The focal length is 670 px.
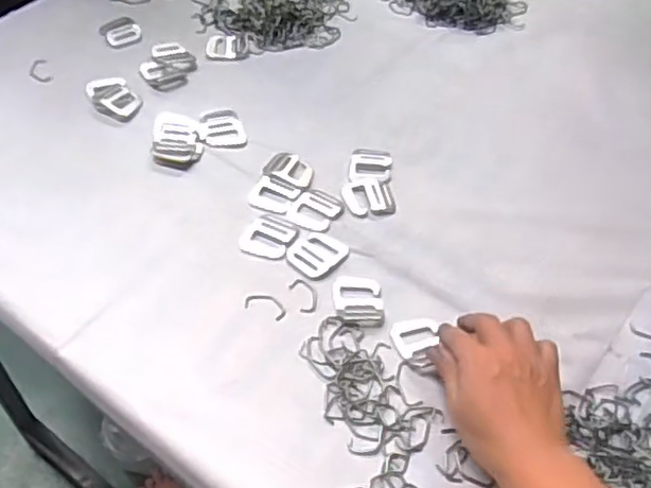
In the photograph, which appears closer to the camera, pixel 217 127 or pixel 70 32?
pixel 217 127

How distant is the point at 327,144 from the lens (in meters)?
0.671

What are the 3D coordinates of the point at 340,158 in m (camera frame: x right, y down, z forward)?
(0.015, -0.084, 0.658)

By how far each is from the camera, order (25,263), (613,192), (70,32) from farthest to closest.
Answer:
(70,32) → (613,192) → (25,263)

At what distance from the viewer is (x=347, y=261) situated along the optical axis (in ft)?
1.908

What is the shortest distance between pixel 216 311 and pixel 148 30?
0.407 metres

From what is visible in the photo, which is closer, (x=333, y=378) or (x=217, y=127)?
(x=333, y=378)

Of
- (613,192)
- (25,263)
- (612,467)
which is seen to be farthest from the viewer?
(613,192)

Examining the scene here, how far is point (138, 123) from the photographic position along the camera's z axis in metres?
0.675

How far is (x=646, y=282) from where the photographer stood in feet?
1.939

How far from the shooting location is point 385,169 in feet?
2.155

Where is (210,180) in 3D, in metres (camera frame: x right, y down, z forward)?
(-0.109, -0.060, 0.631)

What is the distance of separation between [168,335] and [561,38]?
61.2 centimetres

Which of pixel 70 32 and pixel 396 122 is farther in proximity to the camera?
pixel 70 32

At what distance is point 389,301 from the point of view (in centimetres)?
55.7

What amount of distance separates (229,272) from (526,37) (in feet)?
1.664

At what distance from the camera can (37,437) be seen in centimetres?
116.7

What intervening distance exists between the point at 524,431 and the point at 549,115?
421mm

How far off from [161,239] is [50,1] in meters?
0.433

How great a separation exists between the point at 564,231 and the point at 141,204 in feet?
1.294

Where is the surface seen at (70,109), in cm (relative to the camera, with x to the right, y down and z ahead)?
(-26.1, -13.7, 68.3)

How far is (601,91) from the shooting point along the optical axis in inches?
30.17

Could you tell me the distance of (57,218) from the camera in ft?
1.973
